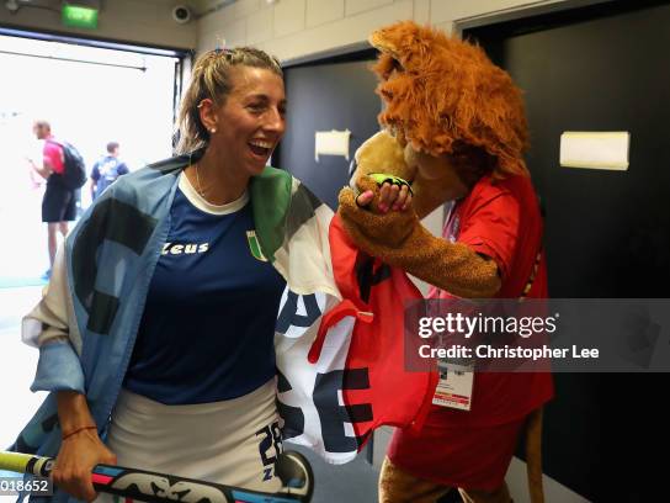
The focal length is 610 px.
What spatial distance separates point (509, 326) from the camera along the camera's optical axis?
1.56 m

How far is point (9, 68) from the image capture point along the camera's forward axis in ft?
25.2

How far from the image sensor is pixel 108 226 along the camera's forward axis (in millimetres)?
1233

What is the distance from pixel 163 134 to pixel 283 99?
176 inches

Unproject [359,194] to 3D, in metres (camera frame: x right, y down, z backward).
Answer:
(0.05, -0.12, -1.29)

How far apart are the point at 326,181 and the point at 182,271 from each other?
229 cm

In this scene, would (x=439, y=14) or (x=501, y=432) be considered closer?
(x=501, y=432)

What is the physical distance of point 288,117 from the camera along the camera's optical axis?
3.88 meters

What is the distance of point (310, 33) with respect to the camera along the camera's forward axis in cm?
329

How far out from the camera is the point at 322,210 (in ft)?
4.80

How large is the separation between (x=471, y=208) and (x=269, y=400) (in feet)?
2.14

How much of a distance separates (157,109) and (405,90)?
16.9ft

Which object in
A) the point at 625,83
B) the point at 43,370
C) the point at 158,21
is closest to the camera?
the point at 43,370

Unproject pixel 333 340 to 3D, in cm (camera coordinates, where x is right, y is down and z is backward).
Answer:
(0, 21, -144)

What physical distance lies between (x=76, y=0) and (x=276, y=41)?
1543mm

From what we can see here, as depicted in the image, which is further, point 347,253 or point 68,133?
point 68,133

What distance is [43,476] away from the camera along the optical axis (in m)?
1.17

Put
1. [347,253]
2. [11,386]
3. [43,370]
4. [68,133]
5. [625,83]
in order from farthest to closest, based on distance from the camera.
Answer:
1. [68,133]
2. [11,386]
3. [625,83]
4. [347,253]
5. [43,370]

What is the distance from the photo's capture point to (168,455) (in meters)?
1.27

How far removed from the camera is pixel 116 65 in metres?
5.96

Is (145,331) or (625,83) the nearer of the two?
(145,331)

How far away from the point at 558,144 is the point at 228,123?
128 cm

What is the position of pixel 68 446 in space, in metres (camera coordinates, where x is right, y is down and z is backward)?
(-0.51, 0.38, -1.18)
